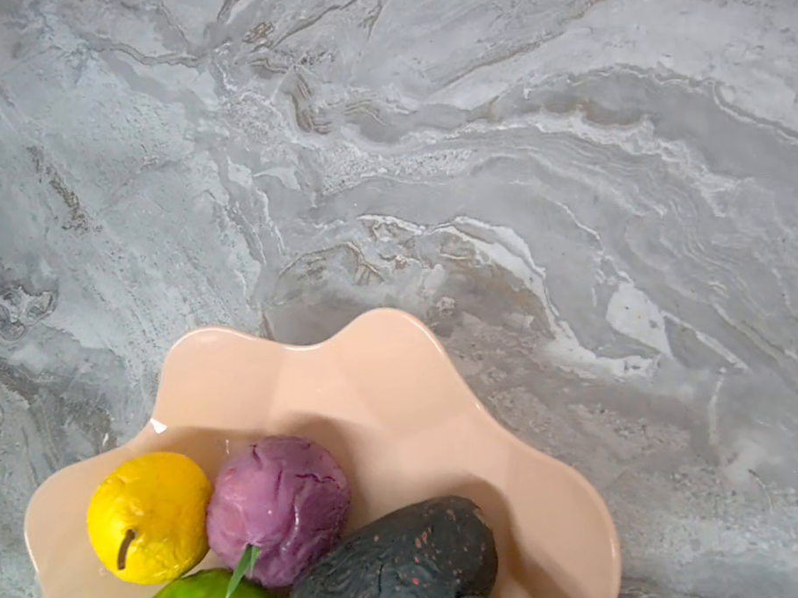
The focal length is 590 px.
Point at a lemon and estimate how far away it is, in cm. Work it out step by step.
Pixel: (151, 516)
Endpoints: (87, 514), (205, 521)
Apparent size = sqrt((205 - 87)^2 + (521 - 514)^2) = 118 px
Actual size: about 4.4 cm
Depth = focal length * actual size / apparent size = 590 * 4.4 / 118 = 22.0 cm
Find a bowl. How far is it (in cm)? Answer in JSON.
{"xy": [355, 393], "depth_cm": 25.3}
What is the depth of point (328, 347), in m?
0.25
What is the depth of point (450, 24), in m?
0.35
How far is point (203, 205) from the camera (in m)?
0.38
